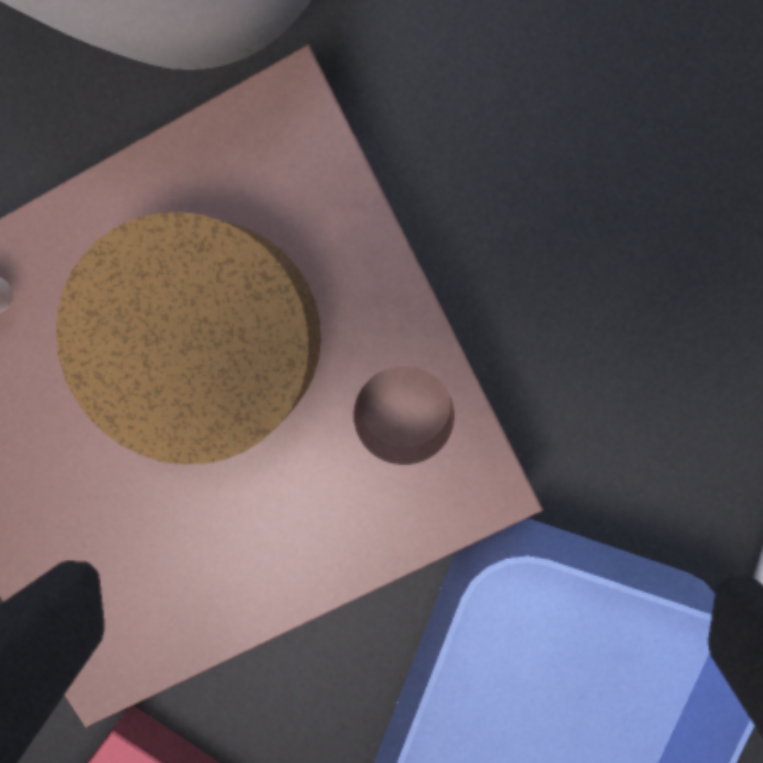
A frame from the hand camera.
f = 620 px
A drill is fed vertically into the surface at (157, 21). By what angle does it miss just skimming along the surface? 4°.
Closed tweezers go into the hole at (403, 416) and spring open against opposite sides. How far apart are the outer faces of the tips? 2.4 centimeters.
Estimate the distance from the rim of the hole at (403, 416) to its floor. 1.6 centimeters.
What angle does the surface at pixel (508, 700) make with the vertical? 90°.
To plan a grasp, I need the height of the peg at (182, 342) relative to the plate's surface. 1.8 centimeters.
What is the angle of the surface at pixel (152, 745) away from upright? 1°.
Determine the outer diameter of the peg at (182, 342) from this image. 5.3 centimeters.
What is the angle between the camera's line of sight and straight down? 10°.
